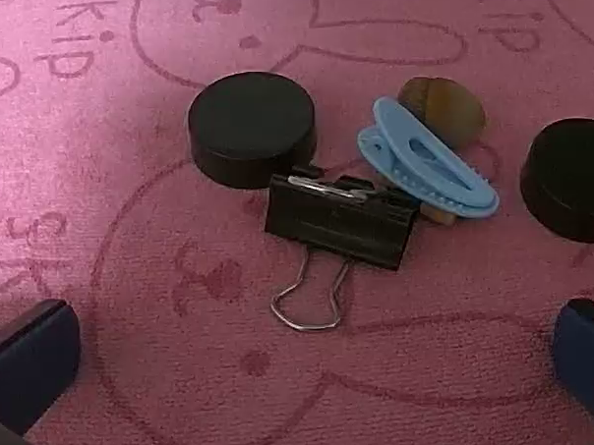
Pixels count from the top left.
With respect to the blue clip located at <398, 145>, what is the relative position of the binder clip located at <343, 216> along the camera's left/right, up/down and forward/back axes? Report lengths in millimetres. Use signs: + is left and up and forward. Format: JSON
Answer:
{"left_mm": 14, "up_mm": -16, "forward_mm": -12}
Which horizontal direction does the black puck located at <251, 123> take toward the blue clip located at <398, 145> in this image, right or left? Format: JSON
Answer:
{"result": "right"}
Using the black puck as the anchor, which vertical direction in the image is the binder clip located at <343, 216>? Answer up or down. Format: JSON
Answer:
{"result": "down"}
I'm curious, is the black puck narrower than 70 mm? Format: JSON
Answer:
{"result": true}
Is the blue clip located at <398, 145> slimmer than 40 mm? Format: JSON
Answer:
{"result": true}
